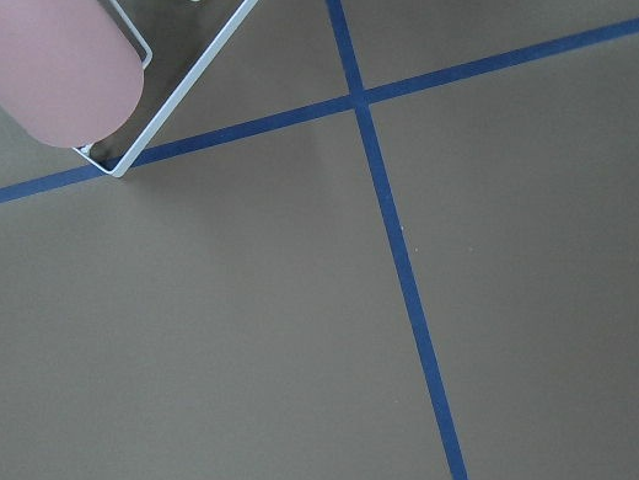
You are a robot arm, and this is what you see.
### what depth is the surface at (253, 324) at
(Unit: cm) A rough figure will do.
38 cm

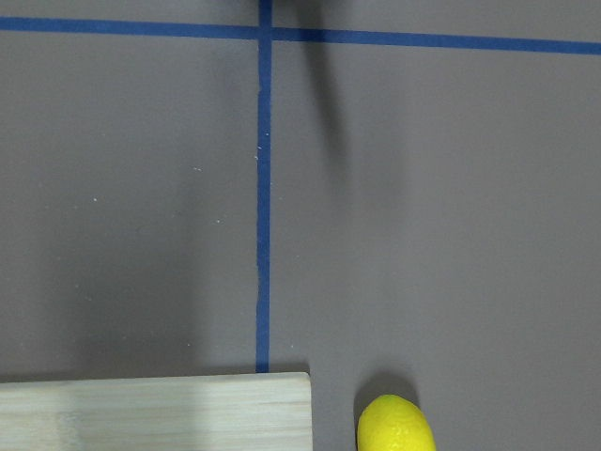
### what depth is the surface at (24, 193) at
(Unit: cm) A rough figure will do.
32 cm

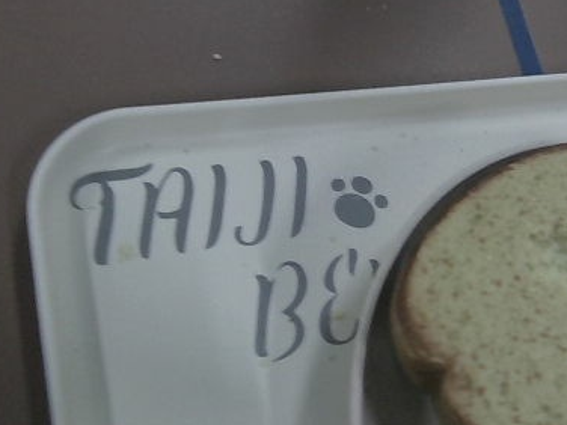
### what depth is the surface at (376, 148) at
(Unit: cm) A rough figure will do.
26 cm

